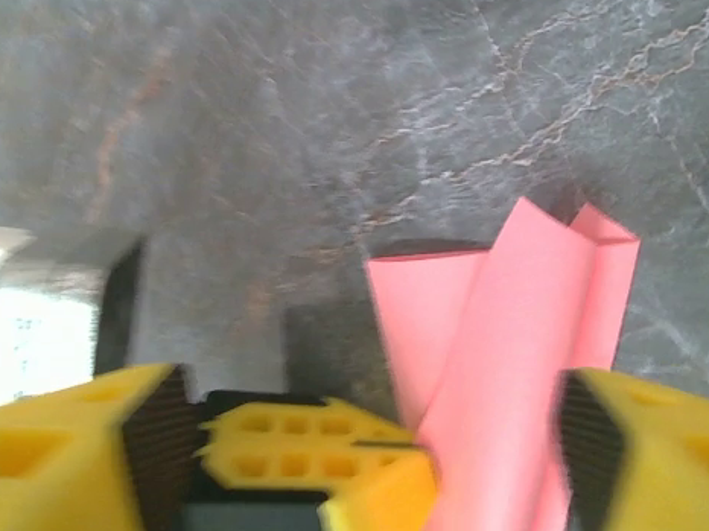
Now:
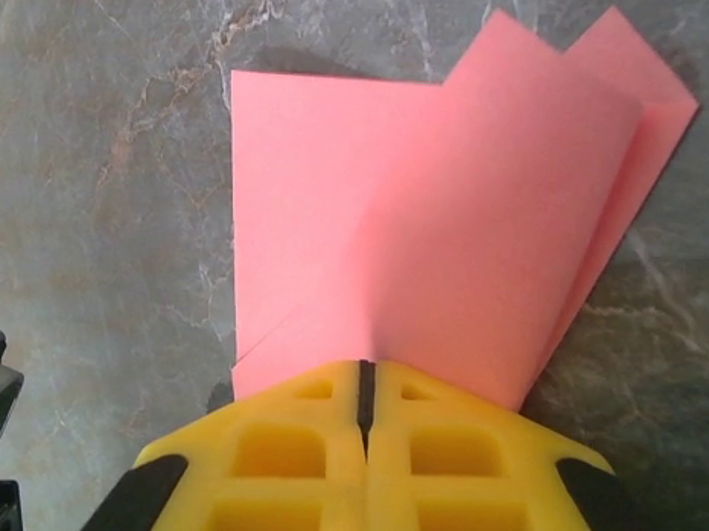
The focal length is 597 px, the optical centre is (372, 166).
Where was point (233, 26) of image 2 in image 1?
[371, 222]
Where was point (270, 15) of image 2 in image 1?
[404, 217]
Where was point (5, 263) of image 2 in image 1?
hidden
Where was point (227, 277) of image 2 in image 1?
[383, 389]
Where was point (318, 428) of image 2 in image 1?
moved
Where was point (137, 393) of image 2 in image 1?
hidden
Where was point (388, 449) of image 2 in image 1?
moved
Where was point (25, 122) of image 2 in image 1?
hidden
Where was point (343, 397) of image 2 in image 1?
moved
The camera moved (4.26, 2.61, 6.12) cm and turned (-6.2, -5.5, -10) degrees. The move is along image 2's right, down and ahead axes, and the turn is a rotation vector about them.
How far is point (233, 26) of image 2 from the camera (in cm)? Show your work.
In image 1: (371, 222)
Lens distortion: small
Without the rotation = (371, 222) rotated by (6.2, 5.5, 10) degrees = (424, 162)
Disparity in x = 424 - 233 = 191 px
Pixels from centre = 424 - 372 = 52 px
Depth = (focal length * move right - pixels from centre * move ahead) / disparity = (597 * 4.26 - 52 * 6.12) / 191 = (2543.22 - 318.24) / 191 = 2224.98 / 191 = 11.6 cm
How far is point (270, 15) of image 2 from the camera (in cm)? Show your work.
In image 1: (404, 217)
Lens distortion: small
Without the rotation = (404, 217) rotated by (6.2, 5.5, 10) degrees = (458, 163)
Disparity in x = 458 - 270 = 188 px
Pixels from centre = 458 - 372 = 86 px
Depth = (focal length * move right - pixels from centre * move ahead) / disparity = (597 * 4.26 - 86 * 6.12) / 188 = (2543.22 - 526.32) / 188 = 2016.9 / 188 = 10.7 cm
